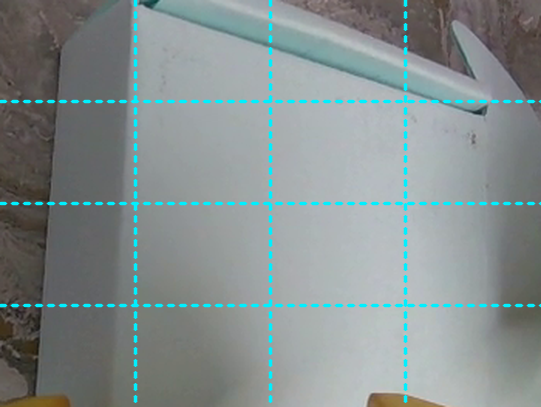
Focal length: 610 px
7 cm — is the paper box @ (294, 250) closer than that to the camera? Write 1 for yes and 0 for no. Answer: 0
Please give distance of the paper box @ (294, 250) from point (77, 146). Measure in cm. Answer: 5 cm
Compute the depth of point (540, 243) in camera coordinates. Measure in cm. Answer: 18 cm
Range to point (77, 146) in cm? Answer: 11 cm
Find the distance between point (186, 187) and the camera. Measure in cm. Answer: 10 cm
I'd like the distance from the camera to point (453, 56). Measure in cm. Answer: 23 cm
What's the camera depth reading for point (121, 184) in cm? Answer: 10 cm
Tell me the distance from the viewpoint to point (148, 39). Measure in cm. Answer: 10 cm
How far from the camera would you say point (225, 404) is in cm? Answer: 11 cm
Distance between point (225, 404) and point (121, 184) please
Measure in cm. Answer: 4 cm
